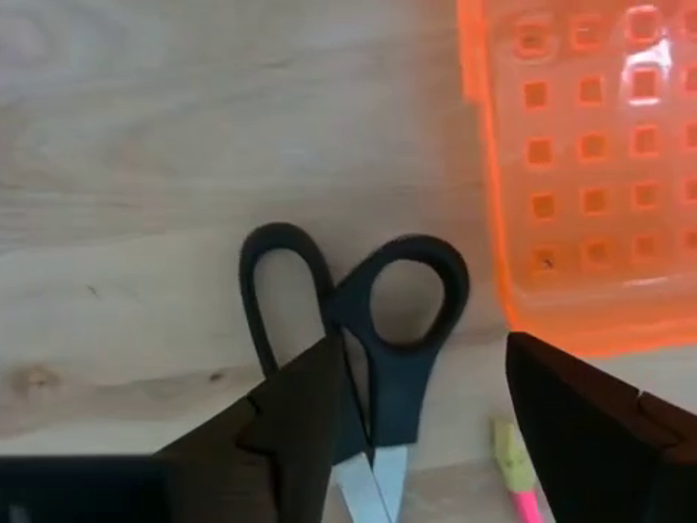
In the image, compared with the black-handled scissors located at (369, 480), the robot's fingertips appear higher.
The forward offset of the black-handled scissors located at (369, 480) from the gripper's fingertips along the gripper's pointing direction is 3.0 cm.
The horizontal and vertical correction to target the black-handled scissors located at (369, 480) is 1.3 cm to the left and 6.8 cm down.
